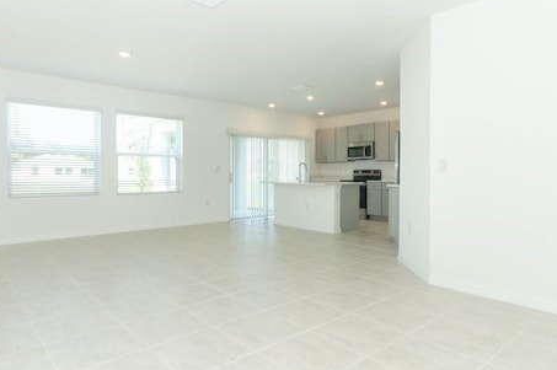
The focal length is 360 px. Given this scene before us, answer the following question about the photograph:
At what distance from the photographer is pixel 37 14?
3.33 meters

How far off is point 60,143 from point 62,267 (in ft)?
8.45

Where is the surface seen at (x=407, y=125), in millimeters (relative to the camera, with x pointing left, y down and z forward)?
(-1474, -683, 4135)

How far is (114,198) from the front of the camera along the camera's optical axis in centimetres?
636

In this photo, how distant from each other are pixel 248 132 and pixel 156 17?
194 inches

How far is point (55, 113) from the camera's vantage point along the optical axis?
5681 mm

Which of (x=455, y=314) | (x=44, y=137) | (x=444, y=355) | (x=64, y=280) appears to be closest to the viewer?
(x=444, y=355)

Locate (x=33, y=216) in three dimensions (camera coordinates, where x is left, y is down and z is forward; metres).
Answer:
(3.83, 0.49, 5.50)

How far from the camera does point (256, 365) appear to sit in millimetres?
2072

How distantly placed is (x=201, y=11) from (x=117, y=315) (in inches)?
108

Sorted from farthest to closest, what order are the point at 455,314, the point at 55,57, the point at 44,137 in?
the point at 44,137, the point at 55,57, the point at 455,314

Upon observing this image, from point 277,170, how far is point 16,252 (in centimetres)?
583

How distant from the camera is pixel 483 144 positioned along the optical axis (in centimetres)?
320

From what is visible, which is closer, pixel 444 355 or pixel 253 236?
pixel 444 355

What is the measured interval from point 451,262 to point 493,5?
7.59ft

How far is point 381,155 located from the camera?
846 centimetres

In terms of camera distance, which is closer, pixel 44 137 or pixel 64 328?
pixel 64 328

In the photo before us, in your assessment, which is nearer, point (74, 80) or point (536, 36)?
point (536, 36)

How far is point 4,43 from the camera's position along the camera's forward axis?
13.5ft

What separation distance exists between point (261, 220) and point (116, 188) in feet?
10.5

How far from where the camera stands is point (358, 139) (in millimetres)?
8918

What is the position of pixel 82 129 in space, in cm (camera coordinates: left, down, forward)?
(333, -95, 597)

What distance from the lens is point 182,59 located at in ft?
15.7
